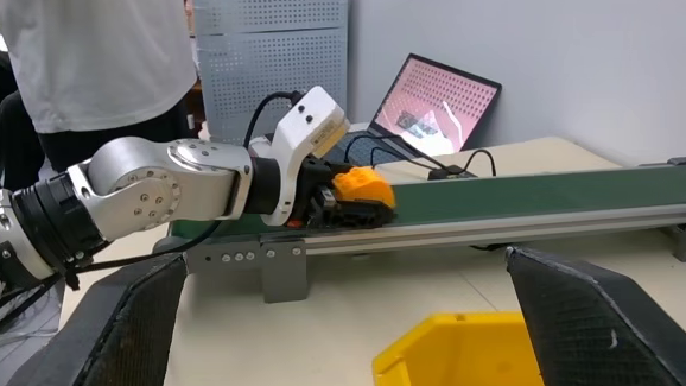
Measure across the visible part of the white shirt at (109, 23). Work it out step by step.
Real size ≈ 34.0 cm
Opposite edges: (3, 38), (184, 14)
Size in the image = √((184 − 3)² + (38 − 14)²) = 183 px
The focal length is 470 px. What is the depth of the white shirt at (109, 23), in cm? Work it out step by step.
Depth = focal length × real size / size in the image = 470 × 34.0 / 183 = 87.3 cm
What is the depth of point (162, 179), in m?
0.33
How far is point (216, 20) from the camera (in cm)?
133.6
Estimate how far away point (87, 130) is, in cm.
90.8
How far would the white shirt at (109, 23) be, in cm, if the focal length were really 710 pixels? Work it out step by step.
Depth = focal length × real size / size in the image = 710 × 34.0 / 183 = 131.9 cm
